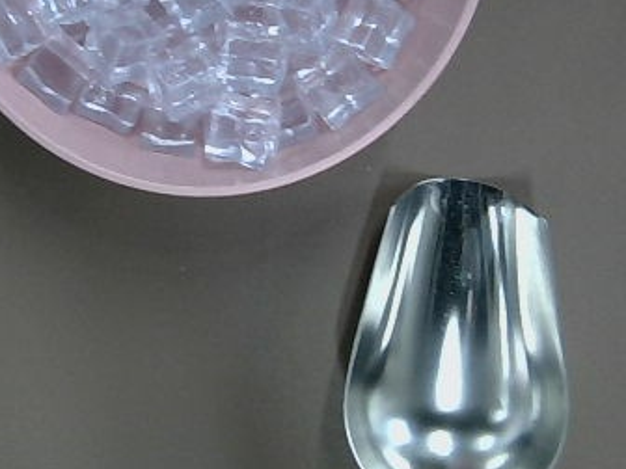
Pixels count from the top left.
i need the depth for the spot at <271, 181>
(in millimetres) Depth: 305 millimetres.
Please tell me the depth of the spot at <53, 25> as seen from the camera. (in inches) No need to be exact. I'd say 12 inches.
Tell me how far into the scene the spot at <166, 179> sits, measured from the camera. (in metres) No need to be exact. The spot at <166, 179> sits about 0.31 metres away.
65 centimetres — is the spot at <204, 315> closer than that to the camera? Yes
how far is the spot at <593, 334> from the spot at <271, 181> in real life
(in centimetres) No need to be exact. Roughly 20 centimetres.
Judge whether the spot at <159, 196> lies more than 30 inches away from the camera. No
